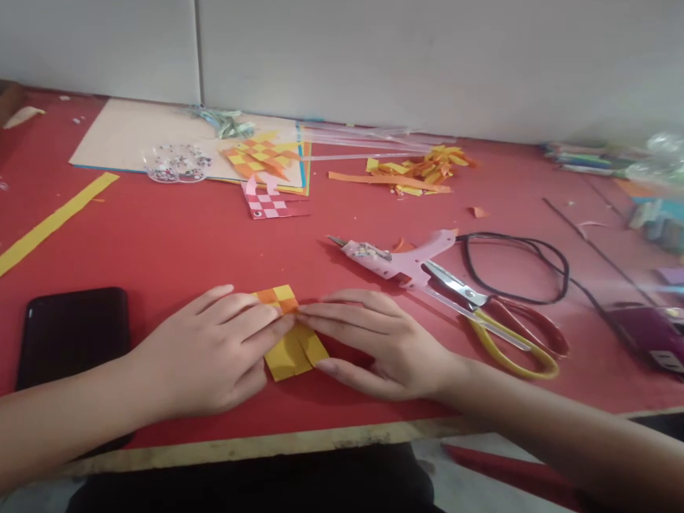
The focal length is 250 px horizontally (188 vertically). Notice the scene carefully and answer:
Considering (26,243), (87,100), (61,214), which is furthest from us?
(87,100)

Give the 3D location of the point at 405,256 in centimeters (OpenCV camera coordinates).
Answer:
(6.5, 0.1, 31.7)

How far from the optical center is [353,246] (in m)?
0.303

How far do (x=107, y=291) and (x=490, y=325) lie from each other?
0.395 meters

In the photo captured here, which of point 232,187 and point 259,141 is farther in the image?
point 259,141

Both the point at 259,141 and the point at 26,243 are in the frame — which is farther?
the point at 259,141

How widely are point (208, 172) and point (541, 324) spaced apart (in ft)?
1.535

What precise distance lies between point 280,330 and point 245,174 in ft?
0.882

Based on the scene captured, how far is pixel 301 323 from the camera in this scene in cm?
23.8

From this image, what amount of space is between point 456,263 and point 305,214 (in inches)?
8.52

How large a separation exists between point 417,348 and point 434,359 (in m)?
0.024

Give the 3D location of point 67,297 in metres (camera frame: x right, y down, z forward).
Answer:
(-0.233, 0.047, 0.151)

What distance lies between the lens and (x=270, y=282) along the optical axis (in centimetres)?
25.3

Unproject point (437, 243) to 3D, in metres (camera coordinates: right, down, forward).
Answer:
(0.101, -0.019, 0.339)

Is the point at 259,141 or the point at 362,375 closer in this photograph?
the point at 362,375

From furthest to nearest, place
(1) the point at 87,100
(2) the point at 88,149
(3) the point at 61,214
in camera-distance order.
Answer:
(1) the point at 87,100
(2) the point at 88,149
(3) the point at 61,214

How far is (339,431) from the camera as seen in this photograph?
21.2 cm

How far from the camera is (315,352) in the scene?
23.1cm

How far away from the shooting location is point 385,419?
23.4cm

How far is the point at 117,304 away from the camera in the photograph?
16.7 cm

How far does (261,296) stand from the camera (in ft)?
0.789

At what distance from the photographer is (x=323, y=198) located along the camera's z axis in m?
0.359

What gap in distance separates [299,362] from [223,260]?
0.152m
